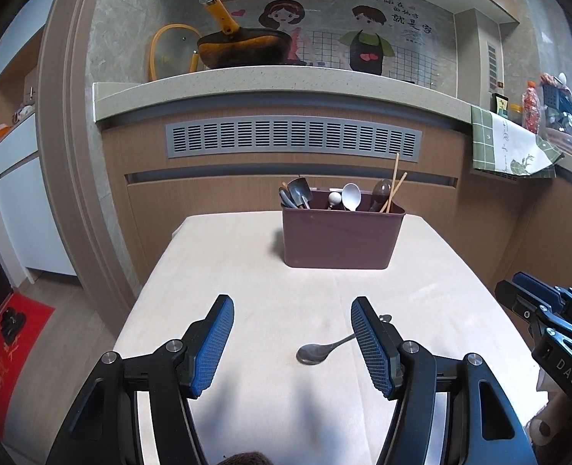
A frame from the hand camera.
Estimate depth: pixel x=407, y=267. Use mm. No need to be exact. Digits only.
374
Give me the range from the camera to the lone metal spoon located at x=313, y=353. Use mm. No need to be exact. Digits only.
239
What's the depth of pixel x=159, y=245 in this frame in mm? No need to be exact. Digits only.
590
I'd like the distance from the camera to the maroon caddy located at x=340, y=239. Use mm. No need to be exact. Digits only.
346
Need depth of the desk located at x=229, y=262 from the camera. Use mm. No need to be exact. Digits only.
388
